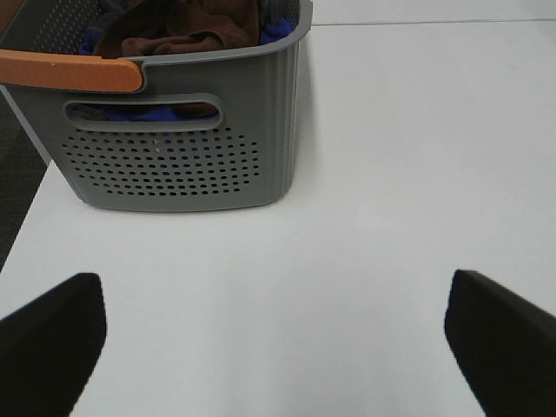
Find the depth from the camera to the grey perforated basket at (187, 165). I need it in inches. It's 15 inches away.
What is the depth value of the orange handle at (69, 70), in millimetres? It's 294 millimetres away.
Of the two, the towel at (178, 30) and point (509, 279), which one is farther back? The towel at (178, 30).
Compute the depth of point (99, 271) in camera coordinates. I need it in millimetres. It's 412 millimetres away.
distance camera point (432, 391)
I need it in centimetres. It's roughly 34 centimetres from the lens.
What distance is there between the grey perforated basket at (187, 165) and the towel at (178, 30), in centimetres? Best guess: 17 centimetres.
